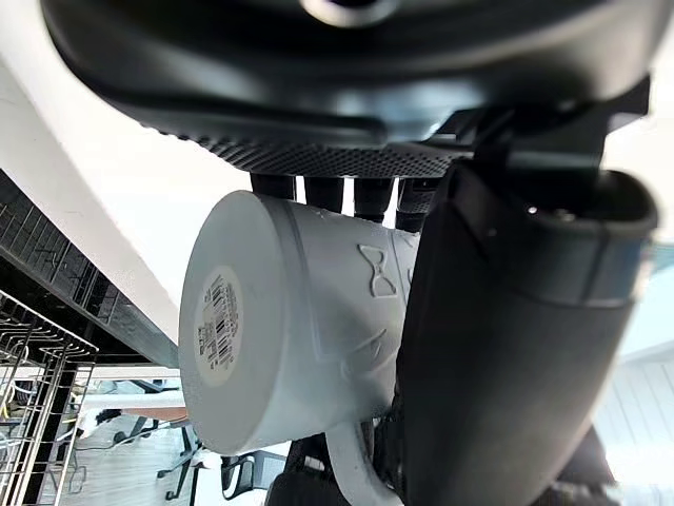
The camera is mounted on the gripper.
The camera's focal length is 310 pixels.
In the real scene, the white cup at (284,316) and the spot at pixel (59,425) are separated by 30 in, point to point.
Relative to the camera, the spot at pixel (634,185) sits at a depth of 2 in.
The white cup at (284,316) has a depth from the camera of 3 in.
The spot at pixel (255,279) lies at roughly 3 in from the camera.
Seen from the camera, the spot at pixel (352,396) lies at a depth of 3 in.
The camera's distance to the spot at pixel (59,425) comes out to 22 in.
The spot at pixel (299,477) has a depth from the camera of 5 in.
